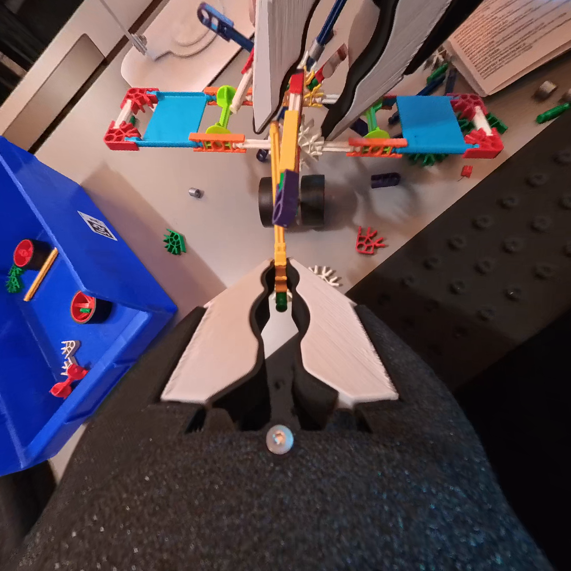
Compute the depth of the surface at (509, 375) in camera coordinates. Use m.
0.156
What distance is there between the surface at (152, 102) and the surface at (453, 29)? Use m.
0.190
Camera-to-surface at (238, 387) range? Use m.
0.066
distance from camera to the surface at (540, 167)? Use m.
0.166
Distance of the surface at (336, 77) from camera < 0.39 meters?
Yes
Is the surface at (546, 338) in front of the surface at (453, 29), as seen from the camera?
No
